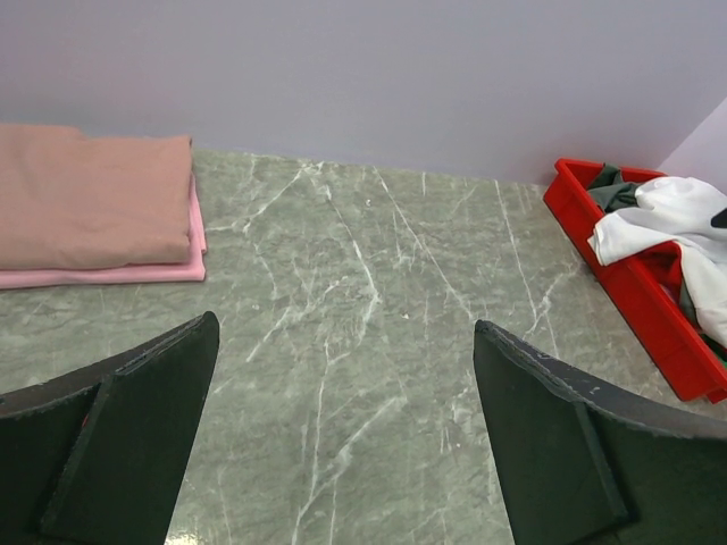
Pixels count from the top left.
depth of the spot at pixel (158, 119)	57.9 cm
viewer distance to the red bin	63.6 cm
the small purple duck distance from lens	No small purple duck visible
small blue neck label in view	No
